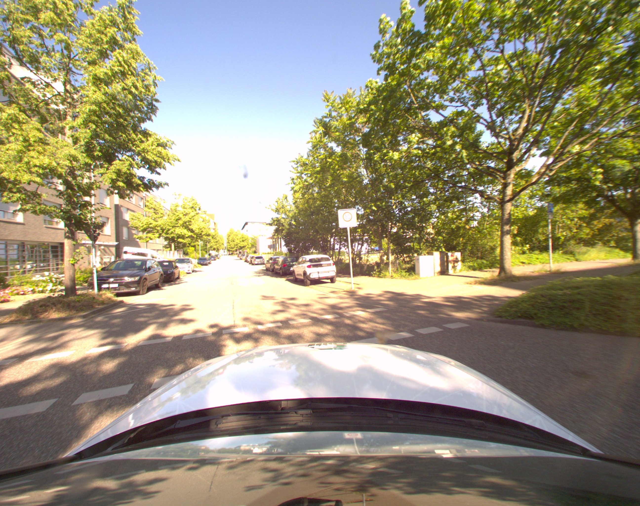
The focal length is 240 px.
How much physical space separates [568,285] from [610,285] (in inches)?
23.0

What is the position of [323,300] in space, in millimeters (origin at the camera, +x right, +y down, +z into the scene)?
(-29, 1540, 7687)

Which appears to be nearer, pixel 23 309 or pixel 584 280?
pixel 584 280

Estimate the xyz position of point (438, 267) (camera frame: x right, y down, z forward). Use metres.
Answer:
(5.41, 0.75, 11.33)

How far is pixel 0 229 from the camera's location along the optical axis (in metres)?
13.3

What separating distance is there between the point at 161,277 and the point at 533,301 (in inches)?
625

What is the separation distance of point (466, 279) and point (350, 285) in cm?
462

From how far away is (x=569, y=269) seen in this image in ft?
36.3

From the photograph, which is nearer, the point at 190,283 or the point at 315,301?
the point at 315,301

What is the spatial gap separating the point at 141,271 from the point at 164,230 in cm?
1134

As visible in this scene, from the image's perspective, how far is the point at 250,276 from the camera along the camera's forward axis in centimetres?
1829

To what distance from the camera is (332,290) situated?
9.55 m

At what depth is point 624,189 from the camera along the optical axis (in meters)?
13.5

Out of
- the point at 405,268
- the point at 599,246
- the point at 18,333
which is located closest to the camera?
the point at 18,333

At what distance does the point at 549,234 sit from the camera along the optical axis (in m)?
18.9

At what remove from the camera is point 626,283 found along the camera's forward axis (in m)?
4.75

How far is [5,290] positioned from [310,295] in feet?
42.9

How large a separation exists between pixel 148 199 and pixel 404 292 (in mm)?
22093

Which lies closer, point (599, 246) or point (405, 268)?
point (405, 268)

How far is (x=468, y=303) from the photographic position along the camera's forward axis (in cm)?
643

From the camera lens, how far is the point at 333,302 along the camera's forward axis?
741cm

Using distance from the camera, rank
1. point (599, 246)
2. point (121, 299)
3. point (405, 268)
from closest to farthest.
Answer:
point (121, 299), point (405, 268), point (599, 246)

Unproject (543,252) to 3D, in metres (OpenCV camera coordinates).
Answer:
(14.25, 0.03, 15.61)
